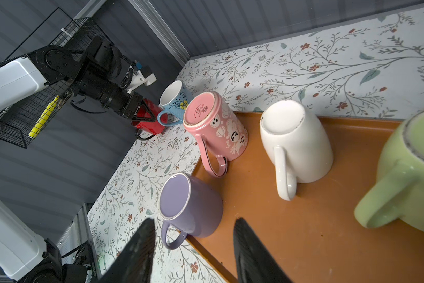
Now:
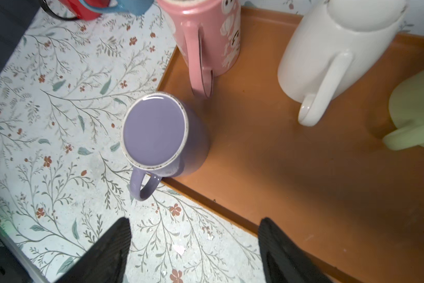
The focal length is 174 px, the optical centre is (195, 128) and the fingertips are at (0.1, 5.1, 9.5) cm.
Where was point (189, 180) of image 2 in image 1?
[206, 242]
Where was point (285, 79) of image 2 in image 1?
[272, 162]
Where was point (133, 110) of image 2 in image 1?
[167, 183]
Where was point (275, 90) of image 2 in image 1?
[272, 170]
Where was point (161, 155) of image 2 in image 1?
[174, 211]
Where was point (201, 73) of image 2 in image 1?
[210, 160]
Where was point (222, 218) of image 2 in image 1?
[225, 281]
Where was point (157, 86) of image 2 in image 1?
[194, 168]
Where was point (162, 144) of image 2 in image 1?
[176, 204]
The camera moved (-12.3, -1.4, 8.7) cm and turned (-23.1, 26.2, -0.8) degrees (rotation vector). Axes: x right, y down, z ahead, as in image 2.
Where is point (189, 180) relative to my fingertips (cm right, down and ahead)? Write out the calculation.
Same point in image 1: (206, 242)
Lens distortion: small
Corrected for the turn = (206, 242) rotated by (23.1, -26.2, 0.8) degrees = (125, 163)
Parallax in x = 125 - 189 = -64 px
Pixels from centre = 125 - 195 = -70 px
Depth = (focal length · move right - pixels from centre · move ahead) / parallax = (174 · (-12.3) - (-70) · 8.7) / (-64) = (-2140.2 - (-609)) / (-64) = -1531.2 / (-64) = 23.9 cm
Right of the camera ≈ -0.9 cm
Down from the camera ≈ 6.6 cm
Offset = (right, down, depth) - fingertips = (-0.9, 6.6, 23.9) - (0.1, 5.1, 9.5) = (-1.0, 1.5, 14.4) cm
Would the fingertips close on that exact spot? no
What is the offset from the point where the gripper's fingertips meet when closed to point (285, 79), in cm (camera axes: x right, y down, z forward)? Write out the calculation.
Same point in image 1: (272, 162)
Lens distortion: small
Corrected for the turn = (272, 162) rotated by (23.1, -26.2, 0.8) degrees = (187, 90)
Parallax in x = 187 - 285 = -98 px
Pixels from centre = 187 - 195 = -8 px
Depth = (focal length · move right - pixels from centre · move ahead) / parallax = (174 · (-12.3) - (-8) · 8.7) / (-98) = (-2140.2 - (-69.6)) / (-98) = -2070.6 / (-98) = 21.1 cm
Right of the camera ≈ 10.9 cm
Down from the camera ≈ -5.6 cm
Offset = (right, down, depth) - fingertips = (10.9, -5.6, 21.1) - (0.1, 5.1, 9.5) = (10.8, -10.7, 11.6) cm
Would the fingertips close on that exact spot? no
